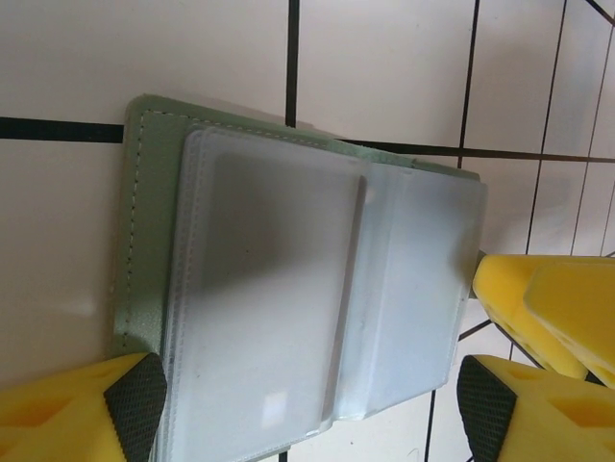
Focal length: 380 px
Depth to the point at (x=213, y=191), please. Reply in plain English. Its depth is about 0.092 m.
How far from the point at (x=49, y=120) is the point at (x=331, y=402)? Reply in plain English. 0.117 m or so.
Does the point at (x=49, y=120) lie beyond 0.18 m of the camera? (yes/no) No.
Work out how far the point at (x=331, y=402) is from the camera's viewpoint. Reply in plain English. It's roughly 0.133 m from the lens.
